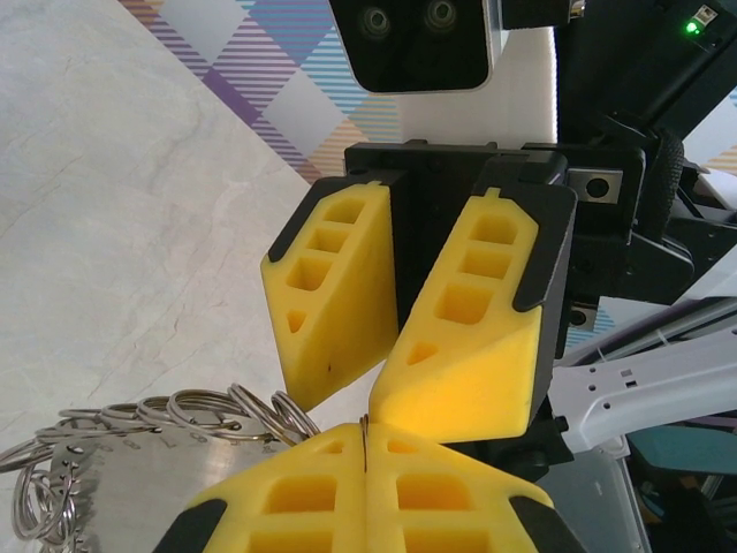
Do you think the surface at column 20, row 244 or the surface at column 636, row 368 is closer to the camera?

surface at column 20, row 244

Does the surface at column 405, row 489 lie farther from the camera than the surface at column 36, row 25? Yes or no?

No

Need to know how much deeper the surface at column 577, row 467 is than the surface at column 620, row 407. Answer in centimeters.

35.7

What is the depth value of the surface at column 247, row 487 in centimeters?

6.6

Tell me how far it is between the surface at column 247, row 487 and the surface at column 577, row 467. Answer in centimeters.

80.3

